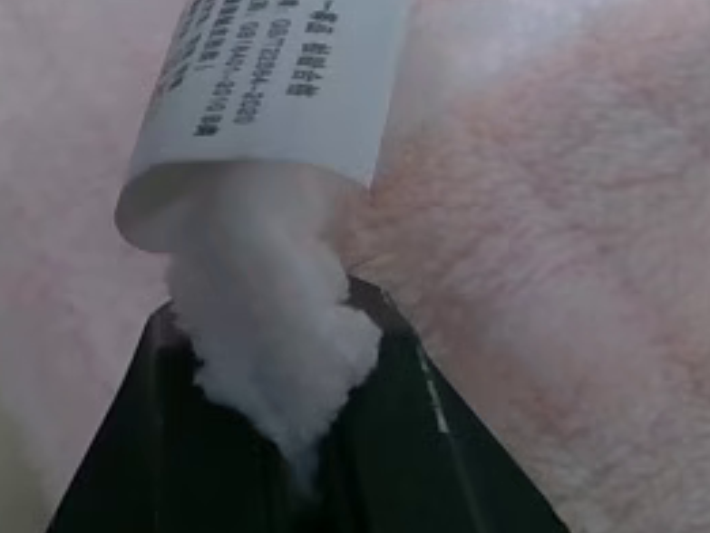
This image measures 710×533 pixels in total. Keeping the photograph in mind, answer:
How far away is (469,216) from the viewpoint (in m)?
0.097

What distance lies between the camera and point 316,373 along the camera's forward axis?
6.9 cm

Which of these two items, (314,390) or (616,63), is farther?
(616,63)

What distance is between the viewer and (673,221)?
0.316 feet

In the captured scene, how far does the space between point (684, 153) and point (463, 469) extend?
0.147 ft

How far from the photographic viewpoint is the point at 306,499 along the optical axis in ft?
0.221

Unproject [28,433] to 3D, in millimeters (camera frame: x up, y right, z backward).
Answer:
(-17, -33, -106)

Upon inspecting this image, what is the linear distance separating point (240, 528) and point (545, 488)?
3.3 cm

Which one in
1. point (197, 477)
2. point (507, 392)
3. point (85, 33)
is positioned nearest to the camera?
point (197, 477)

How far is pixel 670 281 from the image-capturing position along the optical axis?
0.308 ft

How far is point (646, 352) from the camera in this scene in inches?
3.57

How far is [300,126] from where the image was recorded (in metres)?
0.075

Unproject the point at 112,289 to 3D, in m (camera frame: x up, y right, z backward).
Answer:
(-0.002, -0.024, -0.105)

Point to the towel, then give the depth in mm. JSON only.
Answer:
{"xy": [705, 142], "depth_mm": 100}

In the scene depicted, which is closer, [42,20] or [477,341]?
[477,341]

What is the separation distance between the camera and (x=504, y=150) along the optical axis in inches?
3.91
